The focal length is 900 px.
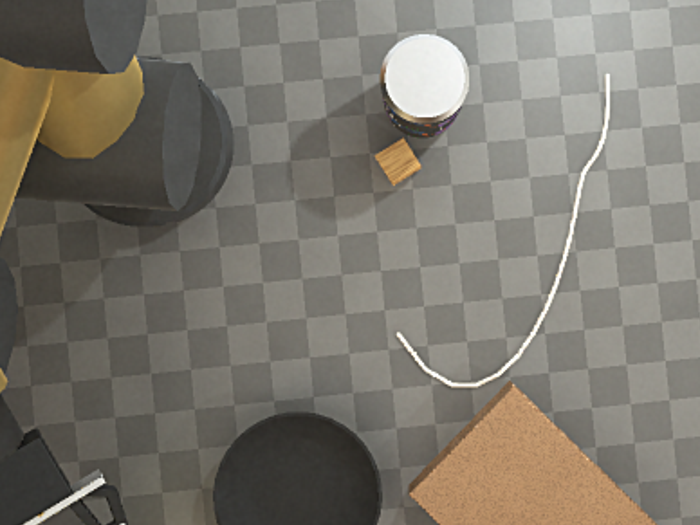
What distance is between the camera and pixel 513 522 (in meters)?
0.751

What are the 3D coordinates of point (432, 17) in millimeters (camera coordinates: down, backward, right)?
(-213, -766, 71)

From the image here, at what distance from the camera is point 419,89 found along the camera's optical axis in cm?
64.9

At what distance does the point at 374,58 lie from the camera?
771 mm

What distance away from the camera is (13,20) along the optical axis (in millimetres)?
455

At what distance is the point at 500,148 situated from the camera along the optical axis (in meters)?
0.767

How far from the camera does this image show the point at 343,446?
2.548 ft

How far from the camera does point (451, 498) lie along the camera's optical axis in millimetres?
753

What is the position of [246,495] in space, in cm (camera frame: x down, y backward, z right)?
(19.6, -78.8, -8.6)

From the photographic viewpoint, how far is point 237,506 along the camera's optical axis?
78.3 cm

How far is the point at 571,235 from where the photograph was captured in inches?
30.05

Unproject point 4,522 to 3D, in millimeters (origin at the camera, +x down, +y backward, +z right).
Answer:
(180, -665, -239)
